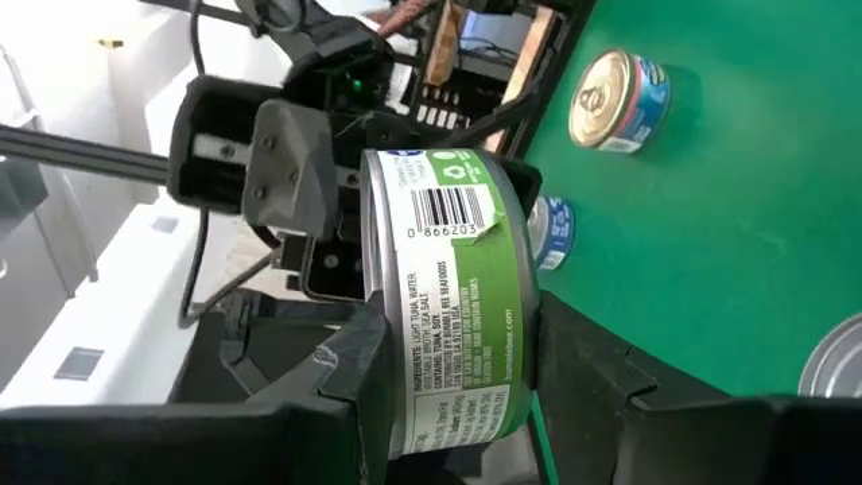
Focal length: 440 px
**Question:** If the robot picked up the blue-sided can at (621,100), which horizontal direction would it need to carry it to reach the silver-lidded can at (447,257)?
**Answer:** Left.

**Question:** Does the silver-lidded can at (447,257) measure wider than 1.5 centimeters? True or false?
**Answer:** True.

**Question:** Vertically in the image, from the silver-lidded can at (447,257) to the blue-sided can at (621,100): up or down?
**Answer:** Up.

